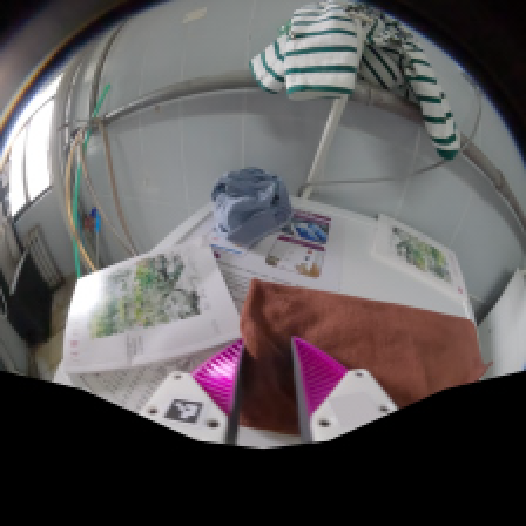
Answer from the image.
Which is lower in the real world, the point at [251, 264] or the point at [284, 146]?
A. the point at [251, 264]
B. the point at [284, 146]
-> A. the point at [251, 264]
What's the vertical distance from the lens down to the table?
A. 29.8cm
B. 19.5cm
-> B. 19.5cm
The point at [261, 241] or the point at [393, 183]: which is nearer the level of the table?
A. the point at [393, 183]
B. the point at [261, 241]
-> B. the point at [261, 241]
